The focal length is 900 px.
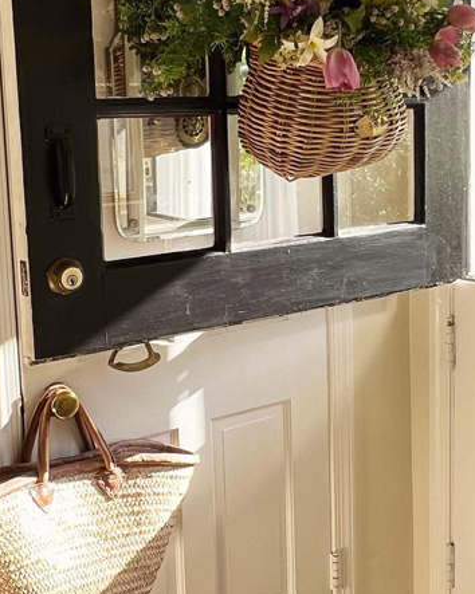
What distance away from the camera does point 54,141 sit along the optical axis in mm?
1477

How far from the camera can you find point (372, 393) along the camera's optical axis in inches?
89.9

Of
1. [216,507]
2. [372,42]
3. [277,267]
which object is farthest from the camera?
[216,507]

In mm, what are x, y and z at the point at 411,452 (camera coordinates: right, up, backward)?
(458, -407, -2385)

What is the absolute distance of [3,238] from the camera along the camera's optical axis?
1.73 m

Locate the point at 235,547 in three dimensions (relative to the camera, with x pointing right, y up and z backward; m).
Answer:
(0.00, -0.58, -2.15)

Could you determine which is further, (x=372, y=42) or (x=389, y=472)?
(x=389, y=472)

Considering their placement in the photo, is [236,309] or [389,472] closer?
[236,309]

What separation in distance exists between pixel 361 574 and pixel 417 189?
1.03 meters

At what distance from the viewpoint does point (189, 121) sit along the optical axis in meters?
1.64

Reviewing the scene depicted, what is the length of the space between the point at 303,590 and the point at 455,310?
78 centimetres

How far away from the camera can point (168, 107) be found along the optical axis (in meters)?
1.60

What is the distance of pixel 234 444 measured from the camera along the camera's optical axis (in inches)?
82.6

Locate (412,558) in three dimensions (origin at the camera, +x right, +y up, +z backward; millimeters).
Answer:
(469, -695, -2441)

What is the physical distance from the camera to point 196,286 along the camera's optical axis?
165cm

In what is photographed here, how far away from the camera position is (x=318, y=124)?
1.51 m

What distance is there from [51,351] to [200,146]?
457 mm

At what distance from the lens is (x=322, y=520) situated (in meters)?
2.27

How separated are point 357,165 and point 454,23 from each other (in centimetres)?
30

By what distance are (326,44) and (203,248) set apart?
1.58 feet

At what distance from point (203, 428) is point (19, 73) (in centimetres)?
93

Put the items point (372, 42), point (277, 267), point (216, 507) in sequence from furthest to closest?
point (216, 507) → point (277, 267) → point (372, 42)
